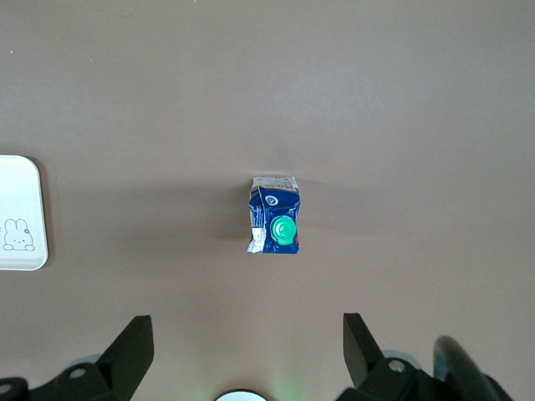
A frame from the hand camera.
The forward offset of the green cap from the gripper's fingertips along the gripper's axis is 9 inches.
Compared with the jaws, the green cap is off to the right.
